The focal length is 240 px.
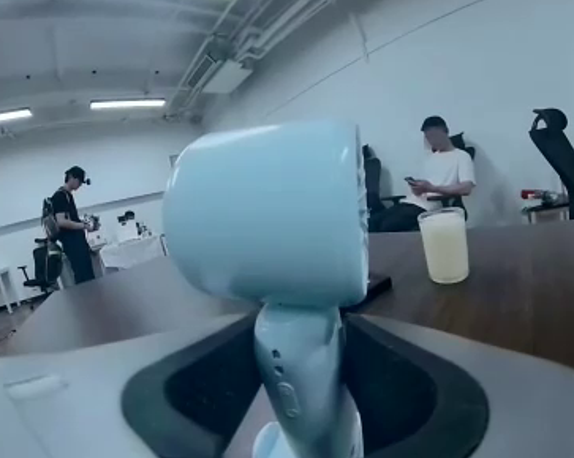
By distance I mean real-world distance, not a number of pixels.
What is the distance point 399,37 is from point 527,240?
8.308ft

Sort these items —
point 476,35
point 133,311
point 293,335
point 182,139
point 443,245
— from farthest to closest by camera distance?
1. point 182,139
2. point 476,35
3. point 133,311
4. point 443,245
5. point 293,335

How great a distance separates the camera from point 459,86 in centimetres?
154.0

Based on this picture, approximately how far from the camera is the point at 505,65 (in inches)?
46.93

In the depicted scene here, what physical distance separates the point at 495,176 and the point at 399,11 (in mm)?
1859

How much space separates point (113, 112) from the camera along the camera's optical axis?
3.82 m

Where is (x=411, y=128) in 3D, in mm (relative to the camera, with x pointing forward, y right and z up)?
(2000, 1209, 957)

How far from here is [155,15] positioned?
213.9 cm

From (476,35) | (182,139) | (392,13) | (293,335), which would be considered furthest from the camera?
(182,139)

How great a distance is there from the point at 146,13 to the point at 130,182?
10.730ft

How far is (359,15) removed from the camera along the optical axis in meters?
1.95

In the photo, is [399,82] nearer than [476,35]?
No

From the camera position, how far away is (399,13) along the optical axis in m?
1.65

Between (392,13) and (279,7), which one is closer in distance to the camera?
(392,13)

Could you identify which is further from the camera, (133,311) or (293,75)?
(293,75)

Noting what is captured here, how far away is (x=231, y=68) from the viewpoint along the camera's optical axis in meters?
3.05

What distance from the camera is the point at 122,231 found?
94.35 inches

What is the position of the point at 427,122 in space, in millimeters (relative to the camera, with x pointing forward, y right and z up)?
(1528, 1073, 799)

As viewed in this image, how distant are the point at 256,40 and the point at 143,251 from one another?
276.9 centimetres

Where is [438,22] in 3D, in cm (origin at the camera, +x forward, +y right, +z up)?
(143.1, 135.8, 183.8)

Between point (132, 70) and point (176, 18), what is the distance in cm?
139.5

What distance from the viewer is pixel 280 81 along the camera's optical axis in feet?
10.29

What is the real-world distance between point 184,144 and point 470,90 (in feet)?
17.83
